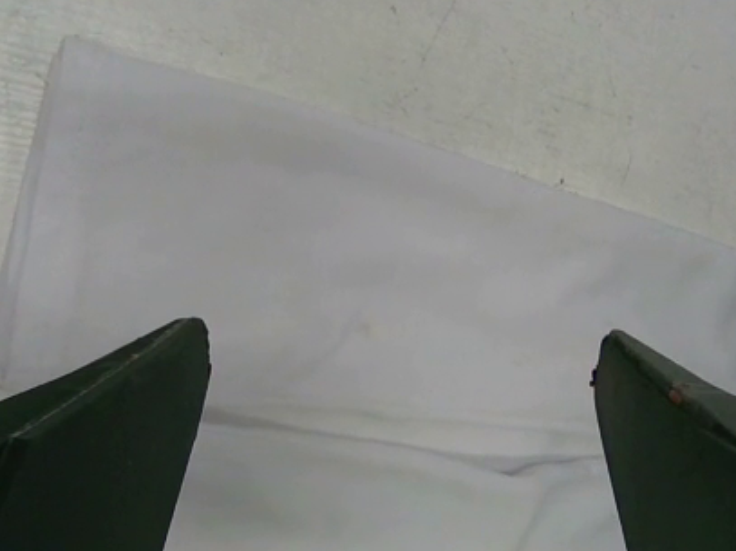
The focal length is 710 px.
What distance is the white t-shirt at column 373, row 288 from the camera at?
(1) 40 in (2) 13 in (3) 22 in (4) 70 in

(2)

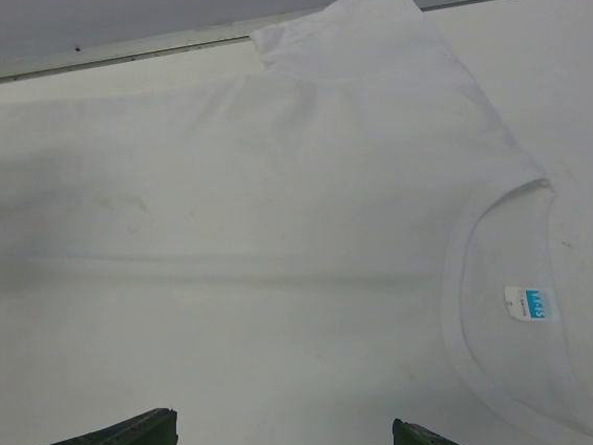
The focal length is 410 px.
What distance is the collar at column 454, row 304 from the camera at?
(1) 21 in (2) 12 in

(2)

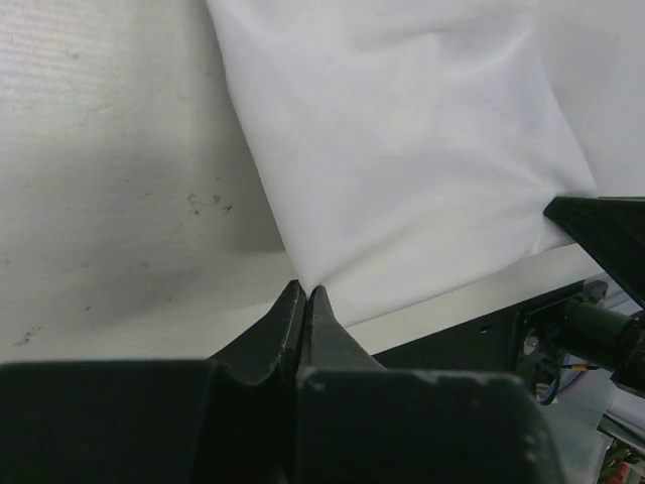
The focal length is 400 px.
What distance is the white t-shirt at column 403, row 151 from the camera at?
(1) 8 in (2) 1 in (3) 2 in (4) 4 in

(1)

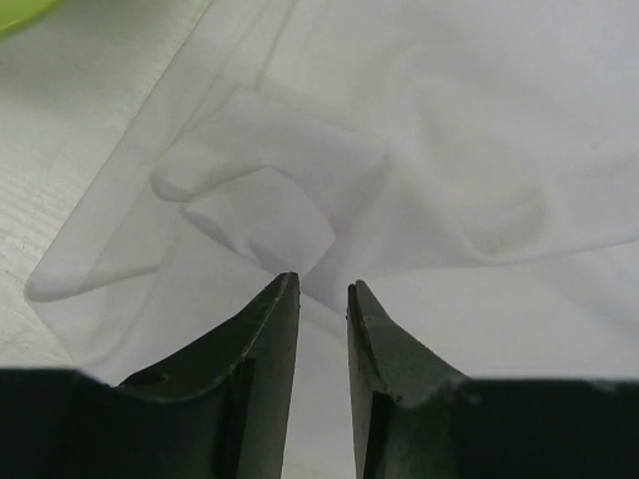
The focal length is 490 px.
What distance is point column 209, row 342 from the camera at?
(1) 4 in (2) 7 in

(1)

